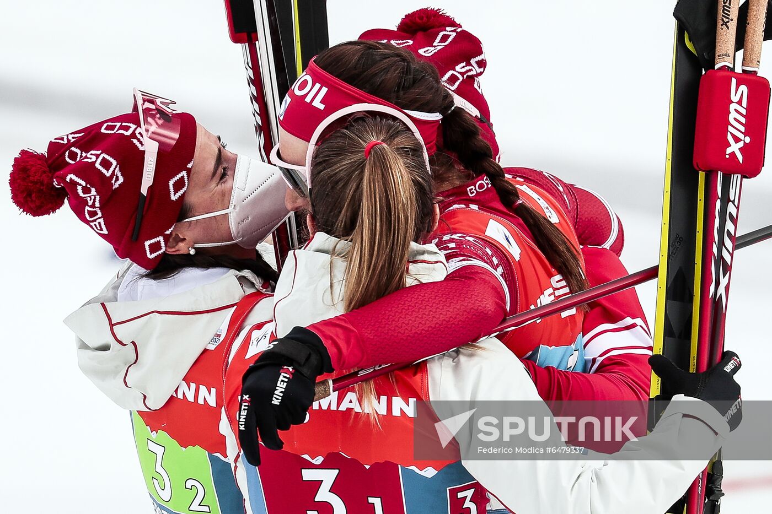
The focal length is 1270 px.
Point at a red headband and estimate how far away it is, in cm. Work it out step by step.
Location: (334, 99)
Opposite edges: (285, 97), (439, 125)
Size in the image = sqrt((439 - 285)^2 + (125 - 97)^2) = 157 px
Actual size: about 21.2 cm
Distance = focal length * actual size / size in the image = 1270 * 21.2 / 157 = 171.5 cm
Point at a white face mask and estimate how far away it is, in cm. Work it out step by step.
Location: (252, 203)
Opposite edges: (231, 244), (269, 164)
Size in the image = sqrt((269 - 231)^2 + (244 - 164)^2) = 89 px
Actual size: about 13.4 cm
Distance = focal length * actual size / size in the image = 1270 * 13.4 / 89 = 191.2 cm
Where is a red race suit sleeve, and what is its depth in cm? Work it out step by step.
Location: (426, 311)
Opposite edges: (330, 357), (513, 271)
Size in the image = sqrt((513 - 330)^2 + (357 - 271)^2) = 202 px
Actual size: about 24.5 cm
Distance = focal length * actual size / size in the image = 1270 * 24.5 / 202 = 154.0 cm
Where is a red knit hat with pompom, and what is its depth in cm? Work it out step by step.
Location: (109, 184)
Opposite edges: (11, 169), (185, 191)
Size in the image = sqrt((185 - 11)^2 + (191 - 169)^2) = 175 px
Actual size: about 24.6 cm
Distance = focal length * actual size / size in the image = 1270 * 24.6 / 175 = 178.5 cm
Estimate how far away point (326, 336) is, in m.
1.509
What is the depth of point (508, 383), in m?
1.552
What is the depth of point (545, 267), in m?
1.788
